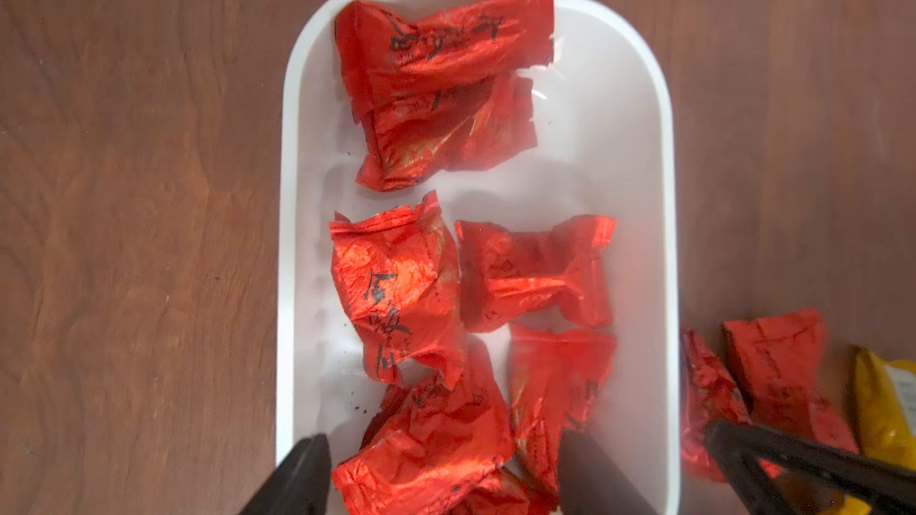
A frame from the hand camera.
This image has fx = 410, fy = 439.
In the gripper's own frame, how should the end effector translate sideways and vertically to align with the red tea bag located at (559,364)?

2.1 in to the right and 2.6 in down

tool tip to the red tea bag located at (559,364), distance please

4.8 in

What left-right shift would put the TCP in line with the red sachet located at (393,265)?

1.0 in to the left

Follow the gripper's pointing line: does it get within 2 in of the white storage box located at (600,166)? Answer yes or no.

no

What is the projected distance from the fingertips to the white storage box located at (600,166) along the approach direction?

6.1 in

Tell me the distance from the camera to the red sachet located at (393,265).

7.2 in

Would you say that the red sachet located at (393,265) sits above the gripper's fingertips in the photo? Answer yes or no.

yes

